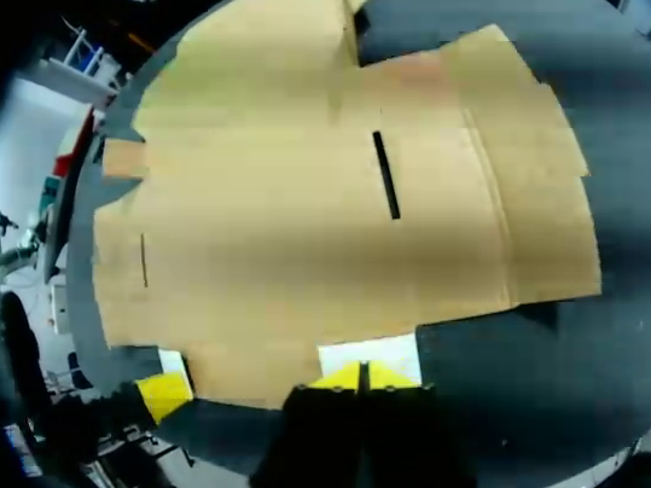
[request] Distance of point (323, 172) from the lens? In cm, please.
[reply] 12.2 cm
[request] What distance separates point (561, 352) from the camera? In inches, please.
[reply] 2.7 in
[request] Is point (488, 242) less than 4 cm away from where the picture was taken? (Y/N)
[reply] N
